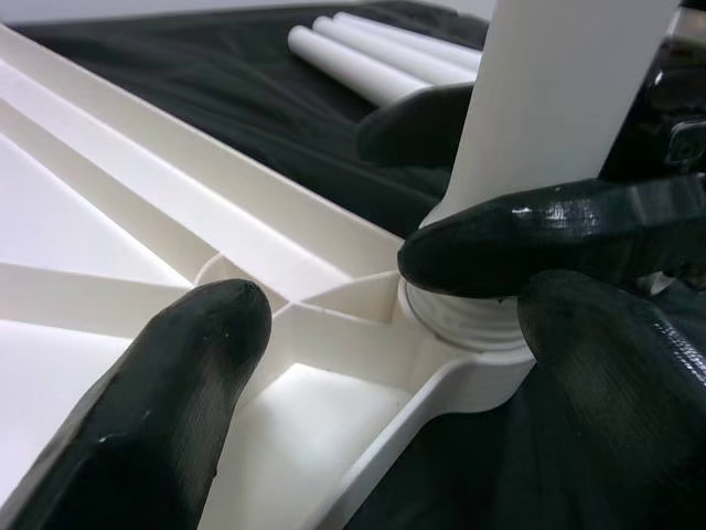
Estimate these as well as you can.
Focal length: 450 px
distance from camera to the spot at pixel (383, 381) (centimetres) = 14.3
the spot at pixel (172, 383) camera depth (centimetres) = 6.0
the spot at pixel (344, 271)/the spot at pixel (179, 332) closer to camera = spot at pixel (179, 332)
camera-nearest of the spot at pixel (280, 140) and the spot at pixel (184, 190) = spot at pixel (184, 190)
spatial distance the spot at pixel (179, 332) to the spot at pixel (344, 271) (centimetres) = 11.5
